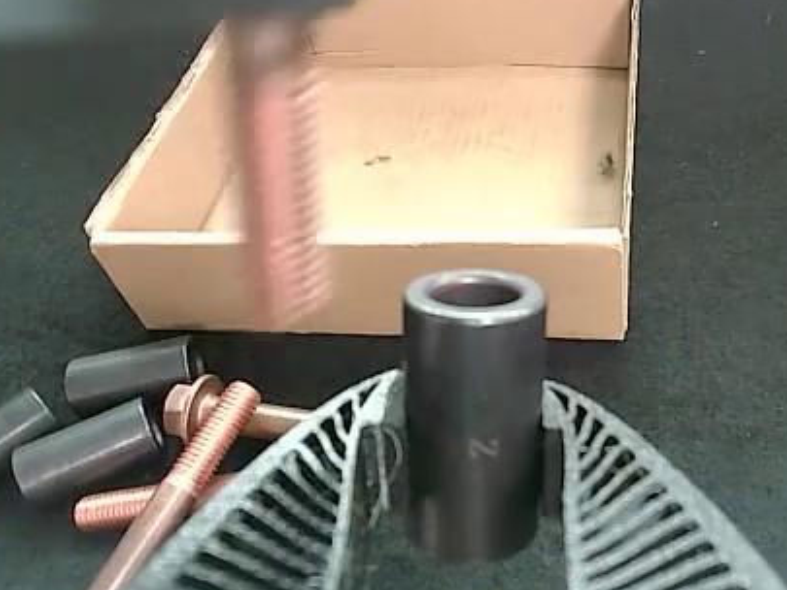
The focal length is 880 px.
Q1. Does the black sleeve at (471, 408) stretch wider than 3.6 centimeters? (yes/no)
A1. no

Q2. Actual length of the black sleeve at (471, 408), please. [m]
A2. 0.040 meters

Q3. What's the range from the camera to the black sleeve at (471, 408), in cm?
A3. 11.4 centimeters

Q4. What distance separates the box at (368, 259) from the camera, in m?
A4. 0.253 meters

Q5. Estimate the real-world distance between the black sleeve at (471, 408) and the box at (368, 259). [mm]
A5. 144 millimeters

